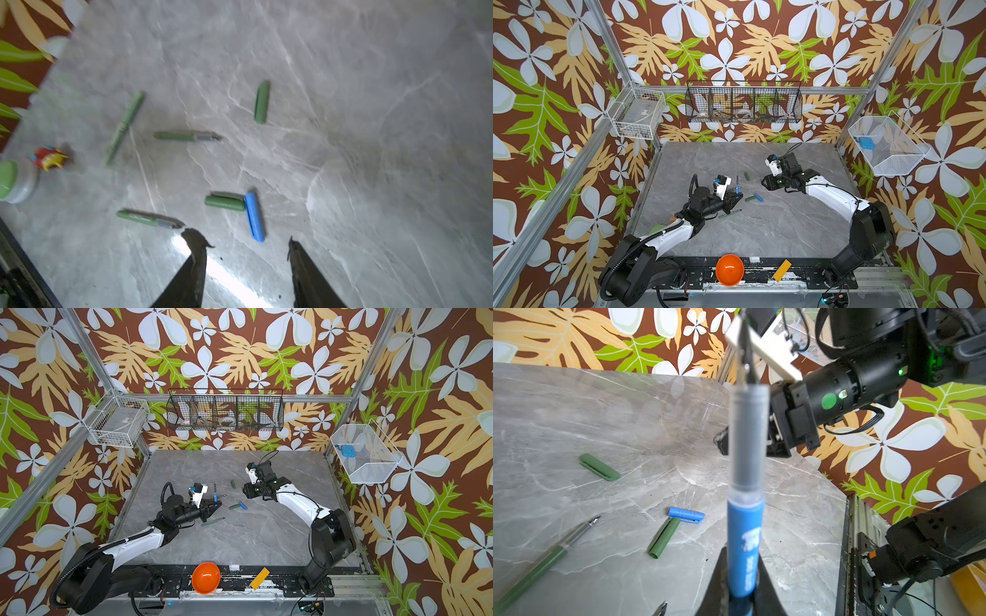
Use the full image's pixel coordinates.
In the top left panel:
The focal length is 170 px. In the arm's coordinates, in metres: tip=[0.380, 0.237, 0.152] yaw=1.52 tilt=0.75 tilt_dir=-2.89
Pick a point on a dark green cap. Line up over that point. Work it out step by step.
Dark green cap: at (225, 203)
Spot straight below the gripper: (273, 221)
Offset right in the image ≈ -0.062 m
Offset up in the image ≈ 0.022 m
Image right, in the arm's axes = (cos(yaw), sin(yaw)) = (cos(1.52), sin(1.52)) = (0.051, 0.999)
Image up, in the arm's axes = (-sin(yaw), cos(yaw)) = (-0.999, 0.051)
Move = offset right * image right + offset up * image up = -0.062 * (0.051, 0.999) + 0.022 * (-0.999, 0.051) = (-0.025, -0.061) m
Target = tip + move = (0.380, 0.237) + (-0.025, -0.061) = (0.355, 0.176) m
Length of the move = sqrt((-0.025)^2 + (-0.061)^2) = 0.066 m
Lined up already (within 0.02 m)? 0.066 >= 0.02, so no
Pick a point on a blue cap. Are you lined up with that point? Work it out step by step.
Blue cap: at (255, 213)
Spot straight below the gripper: (273, 221)
Offset right in the image ≈ -0.022 m
Offset up in the image ≈ 0.010 m
Image right, in the arm's axes = (cos(yaw), sin(yaw)) = (cos(1.52), sin(1.52)) = (0.051, 0.999)
Image up, in the arm's axes = (-sin(yaw), cos(yaw)) = (-0.999, 0.051)
Move = offset right * image right + offset up * image up = -0.022 * (0.051, 0.999) + 0.010 * (-0.999, 0.051) = (-0.011, -0.021) m
Target = tip + move = (0.380, 0.237) + (-0.011, -0.021) = (0.369, 0.216) m
Length of the move = sqrt((-0.011)^2 + (-0.021)^2) = 0.024 m
Lined up (within 0.02 m)? 0.024 >= 0.02, so no
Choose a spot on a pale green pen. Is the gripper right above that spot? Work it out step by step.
Pale green pen: at (125, 125)
Spot straight below the gripper: (273, 221)
Offset right in the image ≈ -0.260 m
Offset up in the image ≈ 0.151 m
Image right, in the arm's axes = (cos(yaw), sin(yaw)) = (cos(1.52), sin(1.52)) = (0.051, 0.999)
Image up, in the arm's axes = (-sin(yaw), cos(yaw)) = (-0.999, 0.051)
Move = offset right * image right + offset up * image up = -0.260 * (0.051, 0.999) + 0.151 * (-0.999, 0.051) = (-0.164, -0.252) m
Target = tip + move = (0.380, 0.237) + (-0.164, -0.252) = (0.216, -0.015) m
Length of the move = sqrt((-0.164)^2 + (-0.252)^2) = 0.301 m
Lined up (within 0.02 m)? 0.301 >= 0.02, so no
